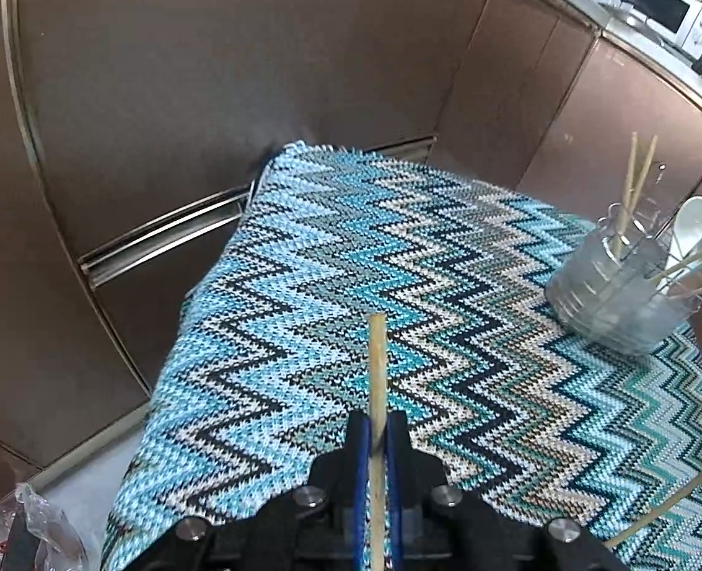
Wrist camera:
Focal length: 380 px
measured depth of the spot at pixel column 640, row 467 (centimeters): 23.6
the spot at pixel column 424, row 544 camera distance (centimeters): 6.1
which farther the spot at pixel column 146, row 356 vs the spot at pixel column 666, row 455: spot at pixel column 146, row 356
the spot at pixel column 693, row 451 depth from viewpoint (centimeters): 25.2
